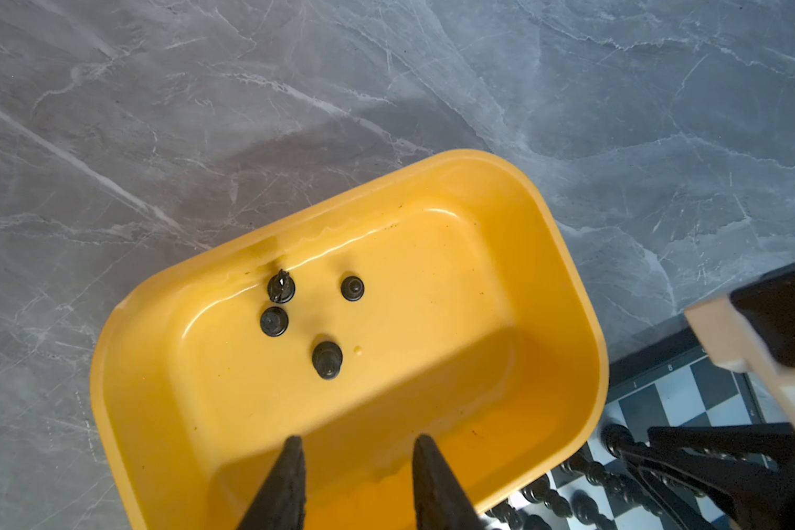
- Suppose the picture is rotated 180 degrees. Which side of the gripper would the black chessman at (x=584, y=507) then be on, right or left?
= left
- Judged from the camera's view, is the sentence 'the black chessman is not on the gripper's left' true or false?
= true
